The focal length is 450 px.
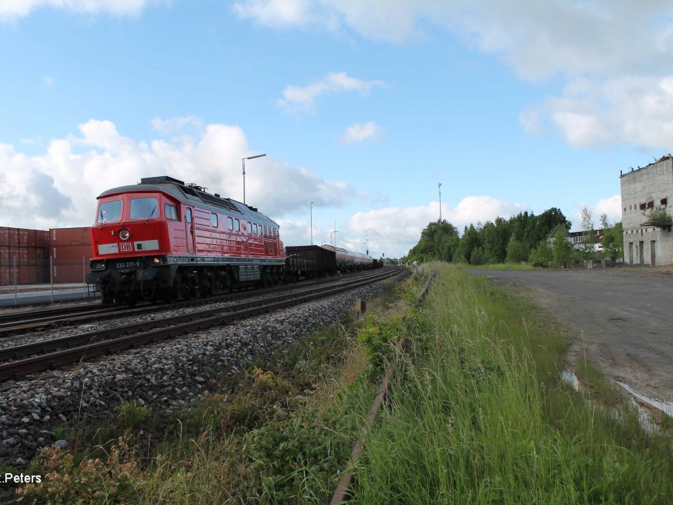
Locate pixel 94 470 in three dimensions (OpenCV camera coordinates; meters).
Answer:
(-1.69, 1.52, 3.14)

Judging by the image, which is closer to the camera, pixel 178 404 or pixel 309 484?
pixel 309 484

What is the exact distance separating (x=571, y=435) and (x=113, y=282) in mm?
13306

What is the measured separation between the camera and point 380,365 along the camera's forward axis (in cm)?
493

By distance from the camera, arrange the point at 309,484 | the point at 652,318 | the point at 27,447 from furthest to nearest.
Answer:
the point at 652,318, the point at 27,447, the point at 309,484

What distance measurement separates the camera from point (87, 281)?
531 inches

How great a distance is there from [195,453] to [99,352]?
4.15 meters

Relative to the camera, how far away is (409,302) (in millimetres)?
10129

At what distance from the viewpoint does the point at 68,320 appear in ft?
35.9

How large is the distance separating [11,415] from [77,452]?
84 centimetres

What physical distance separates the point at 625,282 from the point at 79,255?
39228 millimetres

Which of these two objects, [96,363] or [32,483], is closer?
[32,483]

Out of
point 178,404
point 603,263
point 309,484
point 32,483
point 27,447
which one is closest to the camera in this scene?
point 309,484

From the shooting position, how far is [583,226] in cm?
5652

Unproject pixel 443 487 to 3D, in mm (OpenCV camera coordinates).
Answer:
(526, 1162, 2217)

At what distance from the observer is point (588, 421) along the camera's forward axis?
3.44 meters

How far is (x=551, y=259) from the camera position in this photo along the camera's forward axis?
54.0 m

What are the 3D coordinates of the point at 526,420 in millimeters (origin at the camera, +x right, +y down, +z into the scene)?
(1194, 1058, 2827)

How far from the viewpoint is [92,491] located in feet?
9.97

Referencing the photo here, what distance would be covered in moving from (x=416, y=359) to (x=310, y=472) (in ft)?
7.80

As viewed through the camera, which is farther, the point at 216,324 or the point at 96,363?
the point at 216,324

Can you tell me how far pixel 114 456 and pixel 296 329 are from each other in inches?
279

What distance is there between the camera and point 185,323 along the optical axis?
9.95 m
